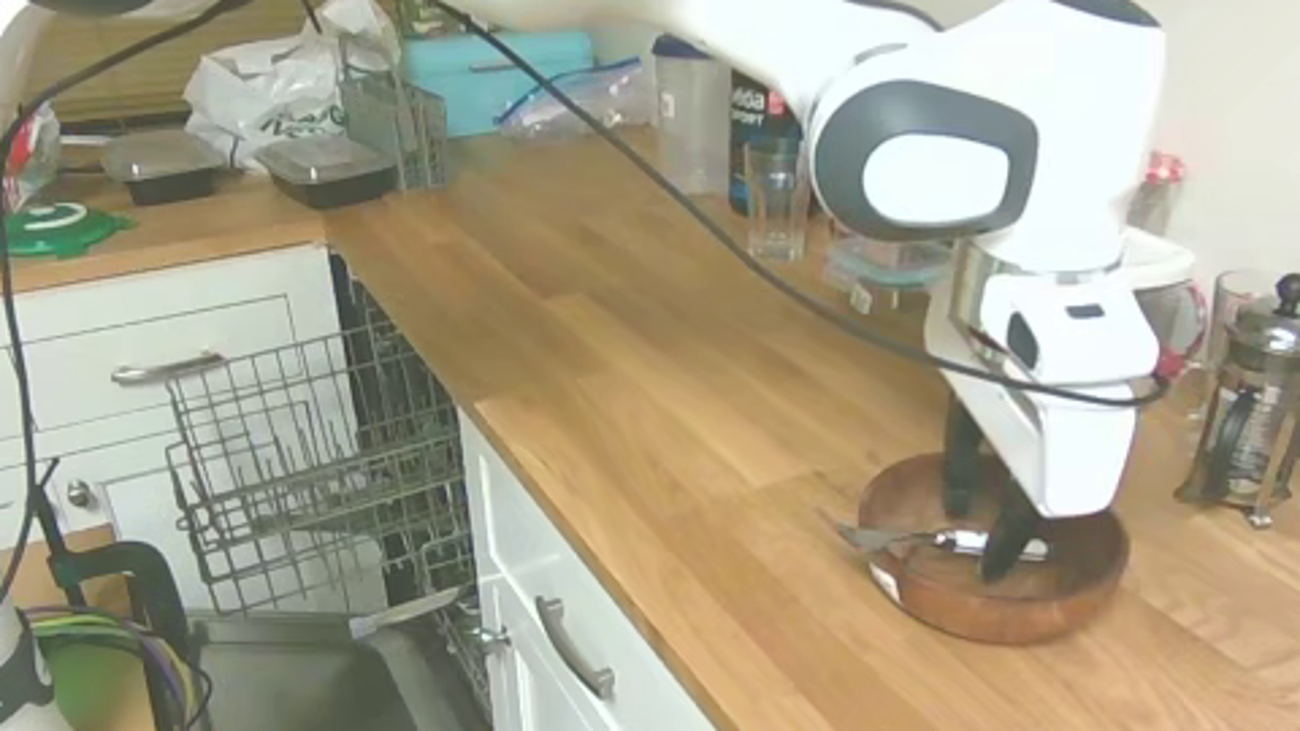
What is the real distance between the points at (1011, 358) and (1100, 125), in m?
0.13
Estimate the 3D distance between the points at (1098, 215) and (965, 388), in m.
0.15
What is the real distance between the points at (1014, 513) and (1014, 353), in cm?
11.5
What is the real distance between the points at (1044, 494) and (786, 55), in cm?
28.6
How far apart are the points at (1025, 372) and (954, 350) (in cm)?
11.7
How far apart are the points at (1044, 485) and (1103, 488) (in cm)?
3.0
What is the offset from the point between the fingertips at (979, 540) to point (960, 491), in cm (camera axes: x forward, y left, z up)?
1.7, 0.8, 3.1
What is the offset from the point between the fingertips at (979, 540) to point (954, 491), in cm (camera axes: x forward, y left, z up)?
1.6, 1.2, 3.1
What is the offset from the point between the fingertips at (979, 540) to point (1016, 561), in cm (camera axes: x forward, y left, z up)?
-4.2, -1.1, -0.9
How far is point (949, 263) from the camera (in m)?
0.68
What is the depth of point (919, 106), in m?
0.50
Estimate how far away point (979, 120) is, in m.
0.50
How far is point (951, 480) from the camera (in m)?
0.71
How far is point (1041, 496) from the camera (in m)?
0.57
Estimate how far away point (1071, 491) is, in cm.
55.4
